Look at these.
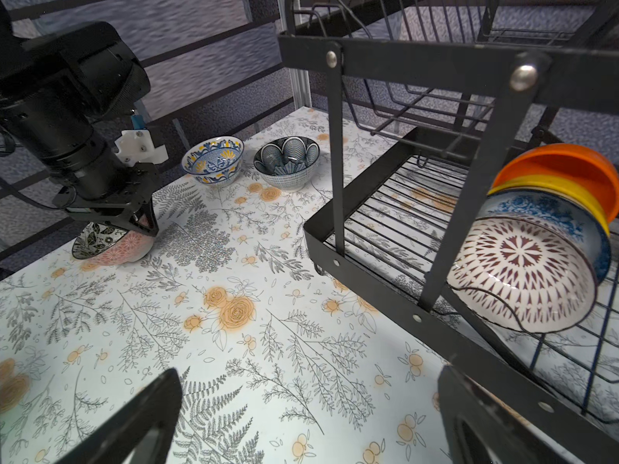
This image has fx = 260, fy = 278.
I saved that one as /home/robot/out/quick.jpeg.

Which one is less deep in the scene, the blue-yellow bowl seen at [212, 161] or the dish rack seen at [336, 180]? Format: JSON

{"answer": "dish rack"}

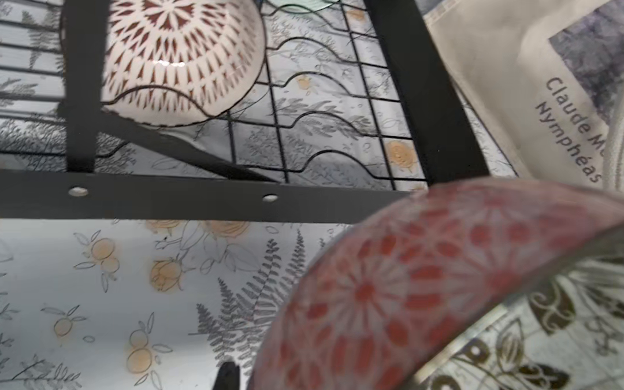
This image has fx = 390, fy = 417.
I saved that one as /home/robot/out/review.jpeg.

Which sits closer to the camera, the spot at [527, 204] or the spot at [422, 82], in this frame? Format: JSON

{"answer": "spot at [527, 204]"}

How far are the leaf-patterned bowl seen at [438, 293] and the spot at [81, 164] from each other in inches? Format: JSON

{"answer_in": 5.9}

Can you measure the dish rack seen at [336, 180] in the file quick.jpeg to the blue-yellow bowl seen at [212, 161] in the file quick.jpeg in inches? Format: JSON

{"answer_in": 15.5}

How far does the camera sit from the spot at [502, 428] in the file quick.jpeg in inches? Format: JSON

{"answer_in": 2.7}

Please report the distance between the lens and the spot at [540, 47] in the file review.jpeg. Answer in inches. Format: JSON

{"answer_in": 15.0}

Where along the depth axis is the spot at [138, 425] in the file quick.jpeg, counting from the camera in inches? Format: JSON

{"answer_in": 2.9}

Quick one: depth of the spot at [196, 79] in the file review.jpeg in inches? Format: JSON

{"answer_in": 10.0}

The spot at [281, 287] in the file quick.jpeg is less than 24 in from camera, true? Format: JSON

{"answer": true}

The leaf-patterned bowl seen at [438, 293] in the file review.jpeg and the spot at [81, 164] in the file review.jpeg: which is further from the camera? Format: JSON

{"answer": "spot at [81, 164] in the file review.jpeg"}

